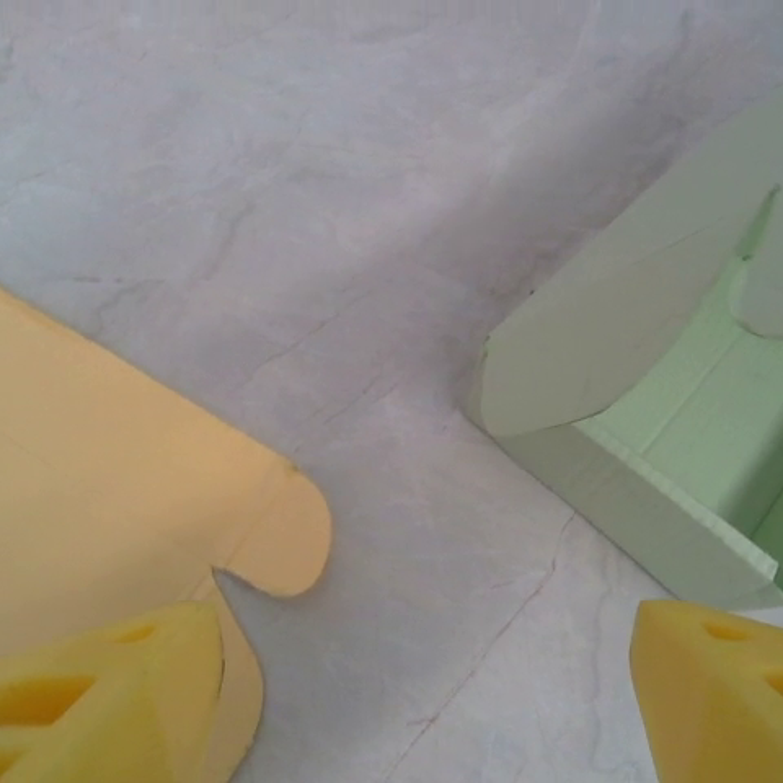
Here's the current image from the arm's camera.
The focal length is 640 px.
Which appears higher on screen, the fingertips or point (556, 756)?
The fingertips
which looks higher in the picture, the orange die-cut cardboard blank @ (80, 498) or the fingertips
The orange die-cut cardboard blank @ (80, 498)
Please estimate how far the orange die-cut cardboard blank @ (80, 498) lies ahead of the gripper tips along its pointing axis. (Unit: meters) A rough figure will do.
About 0.10m
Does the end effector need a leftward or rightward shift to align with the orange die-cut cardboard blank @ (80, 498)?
Left
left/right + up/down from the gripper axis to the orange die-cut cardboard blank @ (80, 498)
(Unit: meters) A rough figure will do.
Left by 0.11m, down by 0.04m
